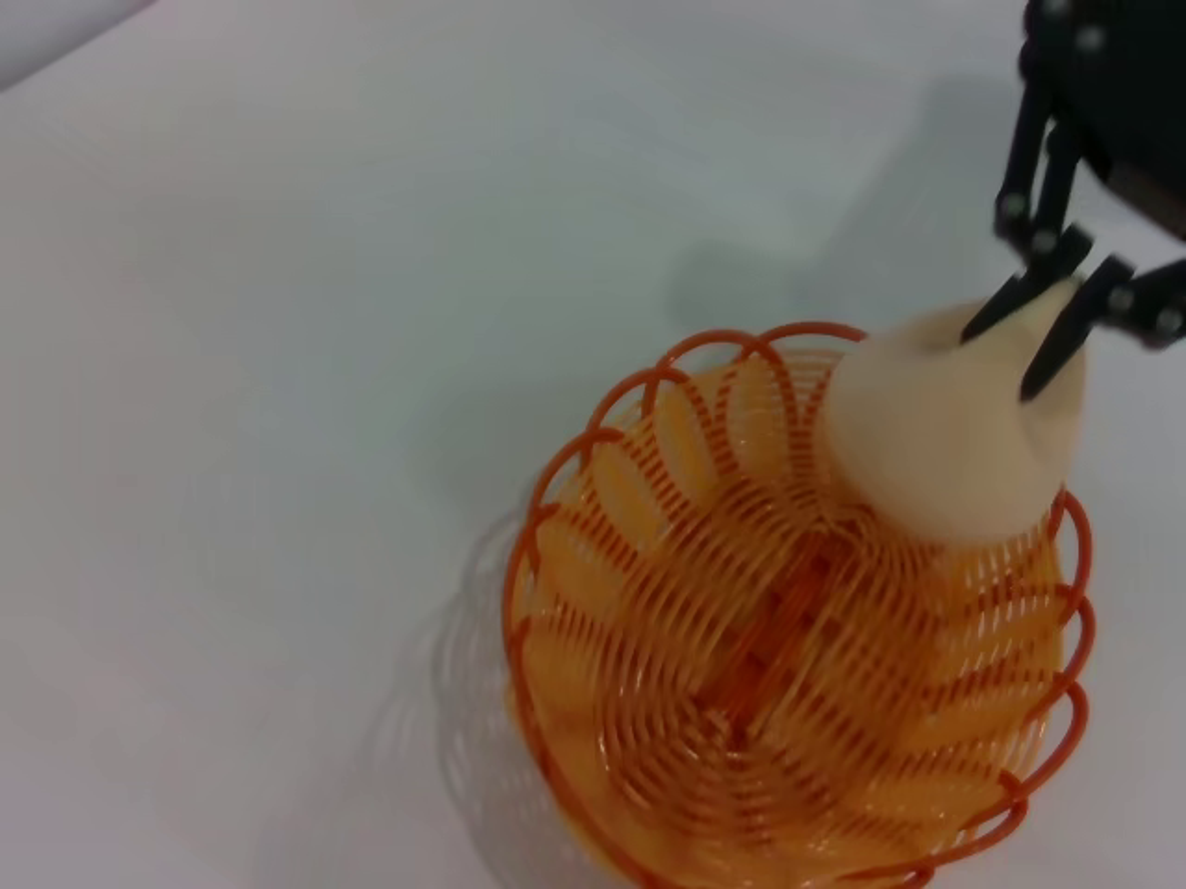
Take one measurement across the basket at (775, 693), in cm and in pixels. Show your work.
Real size: about 17.4 cm
Edge pixels: (504, 611), (1086, 600)
Size in pixels = sqrt((1086 - 504)^2 + (611 - 600)^2) = 582 px
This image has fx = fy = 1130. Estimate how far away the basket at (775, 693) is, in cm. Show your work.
Distance = focal length * real size / size in pixels = 1130 * 17.4 / 582 = 33.8 cm
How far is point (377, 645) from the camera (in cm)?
32.6
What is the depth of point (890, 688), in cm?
32.2
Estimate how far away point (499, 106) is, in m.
0.460
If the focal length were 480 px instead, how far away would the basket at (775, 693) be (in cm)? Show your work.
Distance = focal length * real size / size in pixels = 480 * 17.4 / 582 = 14.4 cm
